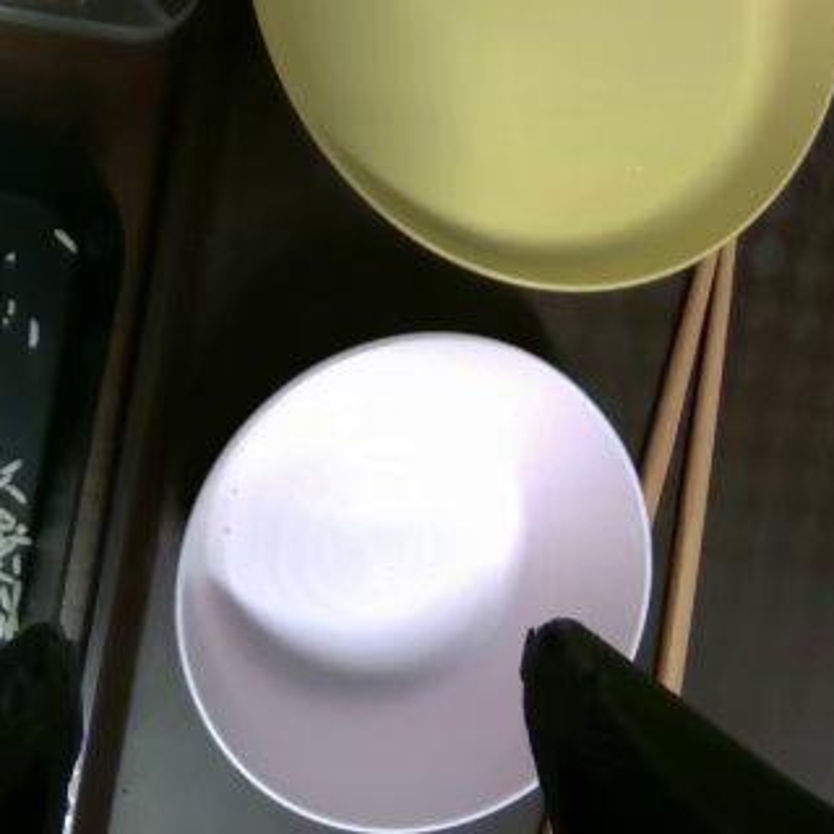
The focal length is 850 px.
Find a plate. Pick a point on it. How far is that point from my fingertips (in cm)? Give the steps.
Where the fingertips would meet: at (287, 666), depth ≈ 9.5 cm
Plate: at (420, 519), depth ≈ 24.5 cm
Forward = object depth - fingertip depth = 24.5 - 9.5 = 15.0 cm
Right of the fingertips ≈ 3.7 cm
Down from the fingertips ≈ 1.1 cm
Distance = √(forward² + right² + down²) = √(15.0² + 3.7² + 1.1²) = 15.5 cm
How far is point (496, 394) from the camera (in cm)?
22.1
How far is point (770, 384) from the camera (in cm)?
27.7
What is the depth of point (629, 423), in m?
0.265
